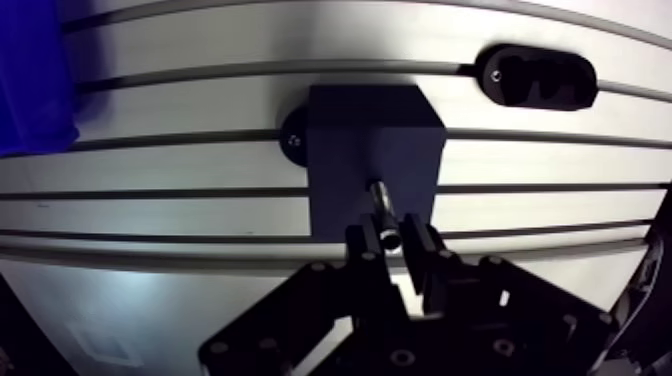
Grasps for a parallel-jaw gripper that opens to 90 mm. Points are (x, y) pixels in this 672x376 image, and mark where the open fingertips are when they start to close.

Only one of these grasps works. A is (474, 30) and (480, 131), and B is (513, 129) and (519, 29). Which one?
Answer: B

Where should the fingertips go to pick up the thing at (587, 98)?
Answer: [[538, 118], [546, 44]]

